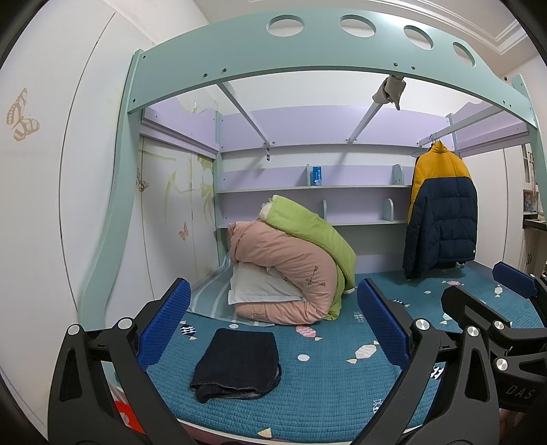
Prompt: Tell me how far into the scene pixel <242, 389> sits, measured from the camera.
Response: 42.8 cm

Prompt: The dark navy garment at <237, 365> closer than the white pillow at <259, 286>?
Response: yes

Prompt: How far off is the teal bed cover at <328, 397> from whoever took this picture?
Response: 41.4 cm

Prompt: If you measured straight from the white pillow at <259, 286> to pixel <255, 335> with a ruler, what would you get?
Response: 23.3 cm

